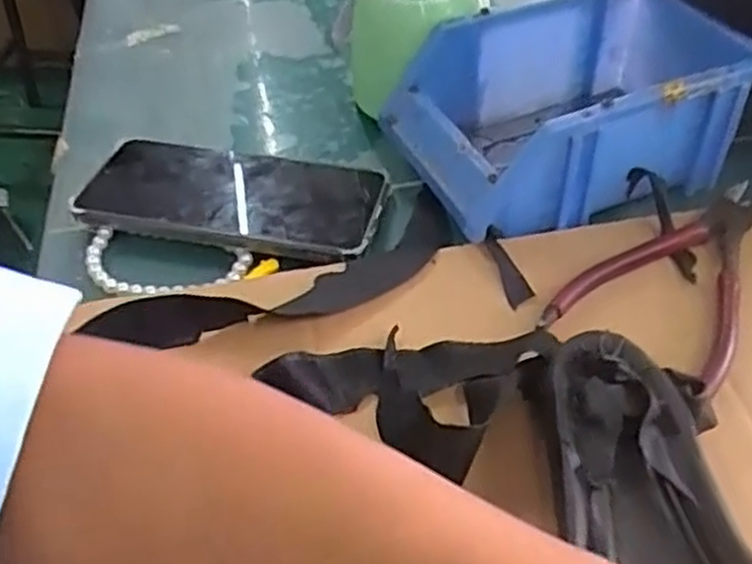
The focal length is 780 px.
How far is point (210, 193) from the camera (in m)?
0.423
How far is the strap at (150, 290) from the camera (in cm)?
40.2
